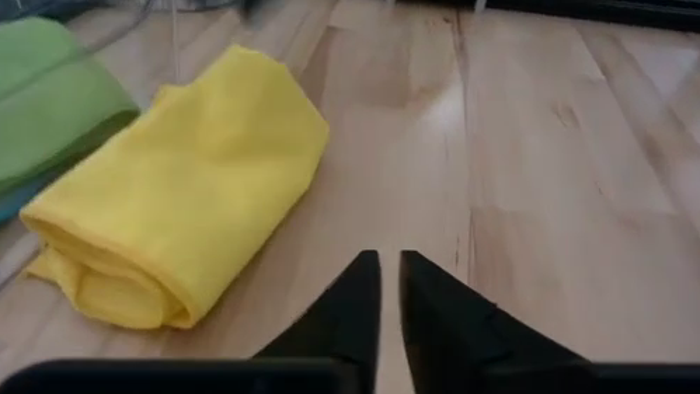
What's the z-distance of the yellow towel located at (184,180) from the camera? (Unit: cm) Answer: Looks like 20.2 centimeters.
Can you tell how much farther the camera is from pixel (661,147) than from pixel (135,152)? (Unit: cm) Answer: It's 14.3 centimeters farther away.
How far does the yellow towel located at (184,180) sit from pixel (483,131)? (Unit: cm) Answer: Roughly 22.9 centimeters in a straight line.
Find the difference in distance from the camera, pixel (483,131) versus pixel (4,243). (Unit: cm) Answer: Around 11.1 centimeters deeper.
Camera-to-pixel (431,65) range? (Unit: cm) Answer: Estimated at 42.3 centimeters.
Need depth of pixel (487,314) from the camera. (Unit: cm) Answer: Its depth is about 7.2 centimeters.
For the log: distance between pixel (487,314) and pixel (661,147)? (Unit: cm) Answer: My estimate is 35.1 centimeters.
